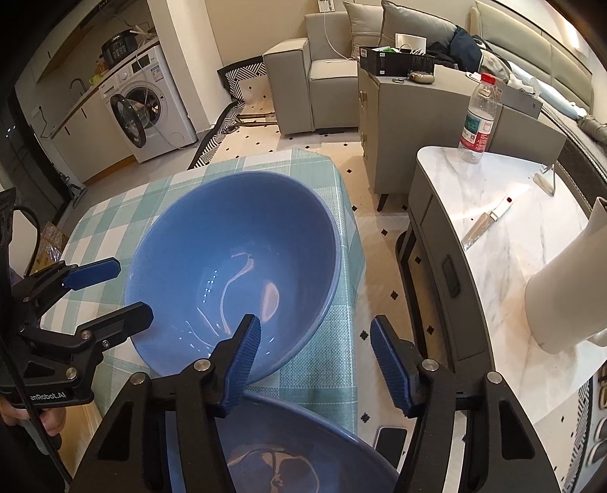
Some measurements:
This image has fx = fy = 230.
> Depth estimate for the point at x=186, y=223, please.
The depth is 18.4cm.
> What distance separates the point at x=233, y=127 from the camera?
Roughly 134.2cm.
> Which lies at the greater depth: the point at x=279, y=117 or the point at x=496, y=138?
The point at x=279, y=117 is farther.
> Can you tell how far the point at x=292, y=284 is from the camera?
Depth: 18.7cm.
